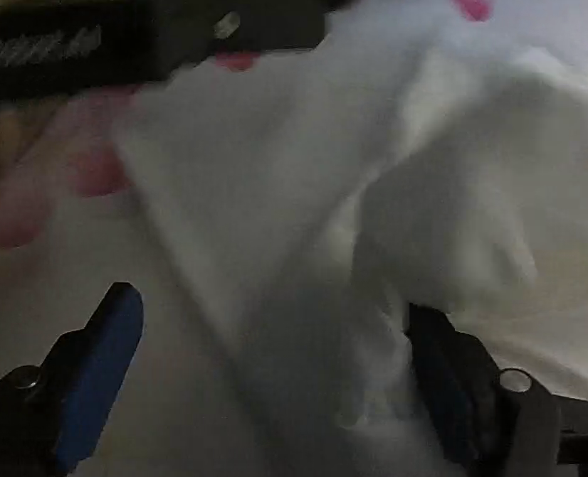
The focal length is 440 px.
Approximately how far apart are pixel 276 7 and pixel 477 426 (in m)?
0.118

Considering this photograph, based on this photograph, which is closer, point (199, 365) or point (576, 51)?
point (199, 365)

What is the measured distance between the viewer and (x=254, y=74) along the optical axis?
201 millimetres

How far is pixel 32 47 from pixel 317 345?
11.5 cm

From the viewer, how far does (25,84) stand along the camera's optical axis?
0.221 ft

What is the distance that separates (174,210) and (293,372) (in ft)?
0.258

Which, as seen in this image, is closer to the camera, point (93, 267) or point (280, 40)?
point (280, 40)

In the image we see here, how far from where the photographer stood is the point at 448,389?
87 millimetres

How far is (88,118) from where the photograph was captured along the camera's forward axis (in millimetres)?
201

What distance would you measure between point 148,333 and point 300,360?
5.4 centimetres

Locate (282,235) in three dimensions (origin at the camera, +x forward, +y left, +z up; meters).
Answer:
(0.158, 0.004, 0.001)

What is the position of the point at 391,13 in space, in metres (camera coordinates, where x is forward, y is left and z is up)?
(0.214, -0.055, 0.122)

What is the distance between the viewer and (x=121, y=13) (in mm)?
69

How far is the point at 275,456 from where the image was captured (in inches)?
4.80

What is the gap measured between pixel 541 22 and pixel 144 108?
0.226 m

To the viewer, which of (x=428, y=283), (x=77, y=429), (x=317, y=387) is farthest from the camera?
(x=317, y=387)

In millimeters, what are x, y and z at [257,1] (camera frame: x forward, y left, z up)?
(108, 10, 65)

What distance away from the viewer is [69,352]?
0.277 feet

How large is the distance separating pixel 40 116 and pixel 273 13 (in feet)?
0.515

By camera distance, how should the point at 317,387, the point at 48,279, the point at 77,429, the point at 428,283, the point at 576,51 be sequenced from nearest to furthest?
the point at 77,429, the point at 428,283, the point at 317,387, the point at 48,279, the point at 576,51

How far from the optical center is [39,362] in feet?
0.466

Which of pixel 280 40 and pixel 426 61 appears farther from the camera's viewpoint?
pixel 426 61

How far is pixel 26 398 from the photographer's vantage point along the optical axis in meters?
0.070
